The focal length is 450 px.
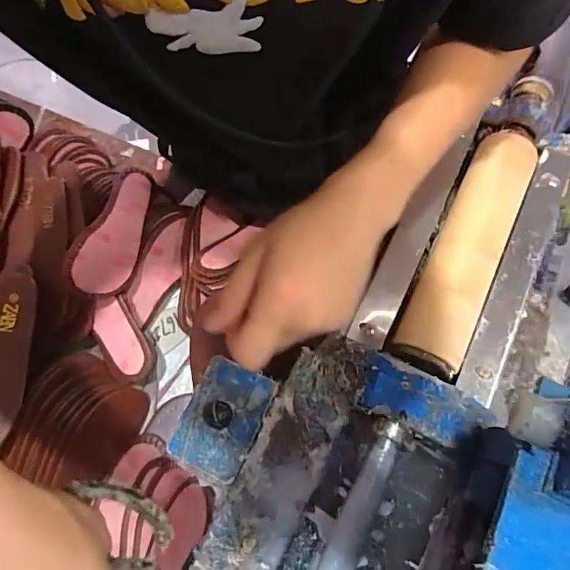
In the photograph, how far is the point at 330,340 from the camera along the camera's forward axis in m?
0.370

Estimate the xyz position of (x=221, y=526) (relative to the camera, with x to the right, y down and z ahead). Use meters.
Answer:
(-0.047, 0.175, 0.326)

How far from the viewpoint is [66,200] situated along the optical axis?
0.594 meters

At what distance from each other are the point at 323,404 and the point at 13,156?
54.8 centimetres

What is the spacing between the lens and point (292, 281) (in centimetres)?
27.1

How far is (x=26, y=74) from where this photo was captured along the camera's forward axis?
5.467ft

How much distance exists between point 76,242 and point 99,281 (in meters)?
0.058

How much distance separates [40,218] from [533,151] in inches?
23.41

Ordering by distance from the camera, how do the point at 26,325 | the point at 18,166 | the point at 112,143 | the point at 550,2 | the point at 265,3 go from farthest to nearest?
the point at 112,143, the point at 18,166, the point at 26,325, the point at 550,2, the point at 265,3

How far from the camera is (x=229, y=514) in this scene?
32.8 cm

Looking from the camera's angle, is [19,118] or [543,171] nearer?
[543,171]

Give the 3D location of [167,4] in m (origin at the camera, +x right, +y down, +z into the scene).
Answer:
(-0.061, -0.147, 0.235)

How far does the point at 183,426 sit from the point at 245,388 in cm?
5.6

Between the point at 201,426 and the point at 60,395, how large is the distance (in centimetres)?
27.4

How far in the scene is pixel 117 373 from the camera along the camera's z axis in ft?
1.911

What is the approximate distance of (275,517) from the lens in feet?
1.062

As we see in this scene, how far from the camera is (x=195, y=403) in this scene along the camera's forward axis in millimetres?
361

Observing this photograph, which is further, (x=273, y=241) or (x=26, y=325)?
(x=26, y=325)

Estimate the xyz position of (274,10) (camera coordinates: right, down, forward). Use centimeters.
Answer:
(-0.6, -15.0, 24.5)

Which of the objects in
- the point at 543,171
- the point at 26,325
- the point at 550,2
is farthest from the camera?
the point at 26,325

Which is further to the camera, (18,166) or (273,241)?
(18,166)

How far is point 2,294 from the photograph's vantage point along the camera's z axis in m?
0.565

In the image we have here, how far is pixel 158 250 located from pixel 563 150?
1.641 ft
